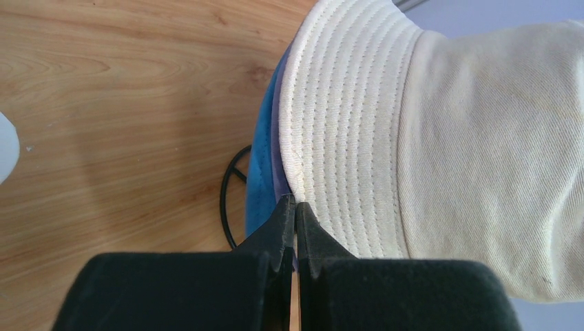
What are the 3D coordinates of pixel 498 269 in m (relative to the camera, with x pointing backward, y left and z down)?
(-0.133, -0.091, 0.045)

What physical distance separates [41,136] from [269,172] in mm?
149

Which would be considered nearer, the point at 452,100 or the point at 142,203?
the point at 452,100

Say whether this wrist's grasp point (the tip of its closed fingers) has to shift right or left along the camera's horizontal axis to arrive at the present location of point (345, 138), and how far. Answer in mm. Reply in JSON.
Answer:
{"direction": "right", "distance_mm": 24}

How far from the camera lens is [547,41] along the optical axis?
132mm

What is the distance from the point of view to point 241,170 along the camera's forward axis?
0.989ft

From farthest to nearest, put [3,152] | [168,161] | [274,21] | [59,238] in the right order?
[274,21] > [168,161] > [59,238] > [3,152]

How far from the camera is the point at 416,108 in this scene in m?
0.139

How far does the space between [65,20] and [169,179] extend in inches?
5.16

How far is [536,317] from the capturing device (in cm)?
63.8

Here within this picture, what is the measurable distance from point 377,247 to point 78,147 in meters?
0.199

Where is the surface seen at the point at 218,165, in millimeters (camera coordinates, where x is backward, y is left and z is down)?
(-280, 74, -3)

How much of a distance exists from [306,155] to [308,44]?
5.6 cm

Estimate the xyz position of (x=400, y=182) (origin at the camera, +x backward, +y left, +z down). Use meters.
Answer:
(-0.139, -0.048, 0.007)

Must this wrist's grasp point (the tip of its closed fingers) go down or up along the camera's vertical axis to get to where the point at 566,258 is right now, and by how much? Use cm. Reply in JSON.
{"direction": "down", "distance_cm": 1.9}

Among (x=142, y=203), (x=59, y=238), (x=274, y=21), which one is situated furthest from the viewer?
(x=274, y=21)

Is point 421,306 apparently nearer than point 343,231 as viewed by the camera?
Yes

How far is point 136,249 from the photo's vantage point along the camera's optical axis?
0.209 metres

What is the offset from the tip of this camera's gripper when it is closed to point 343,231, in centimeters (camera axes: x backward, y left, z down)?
(0.5, -2.3, 1.2)

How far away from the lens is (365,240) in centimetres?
14.4

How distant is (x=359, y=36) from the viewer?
0.154 meters

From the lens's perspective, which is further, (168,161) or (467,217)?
(168,161)

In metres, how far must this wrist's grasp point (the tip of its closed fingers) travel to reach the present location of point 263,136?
0.039

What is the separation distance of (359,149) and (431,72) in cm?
5.2

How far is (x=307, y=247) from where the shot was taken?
0.085m

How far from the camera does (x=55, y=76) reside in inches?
7.63

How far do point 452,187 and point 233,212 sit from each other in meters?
0.200
